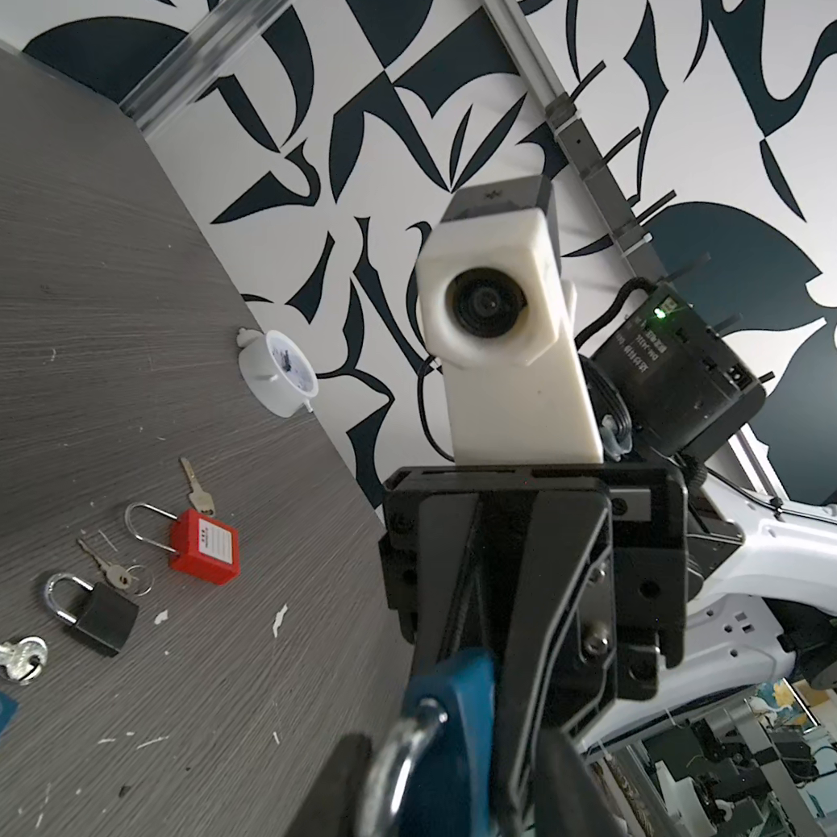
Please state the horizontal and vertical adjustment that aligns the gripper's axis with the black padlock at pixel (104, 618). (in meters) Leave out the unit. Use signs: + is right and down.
(-0.192, 0.126)

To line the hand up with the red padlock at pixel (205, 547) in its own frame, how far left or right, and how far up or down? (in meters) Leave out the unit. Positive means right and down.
(-0.171, 0.140)

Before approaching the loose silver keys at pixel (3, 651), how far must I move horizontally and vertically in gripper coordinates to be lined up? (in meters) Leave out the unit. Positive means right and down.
(-0.212, 0.107)

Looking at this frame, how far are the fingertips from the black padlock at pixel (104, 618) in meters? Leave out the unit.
0.290

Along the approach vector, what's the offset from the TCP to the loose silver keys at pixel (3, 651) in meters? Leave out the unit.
0.135

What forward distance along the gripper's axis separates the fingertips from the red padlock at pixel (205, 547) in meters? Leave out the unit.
0.261

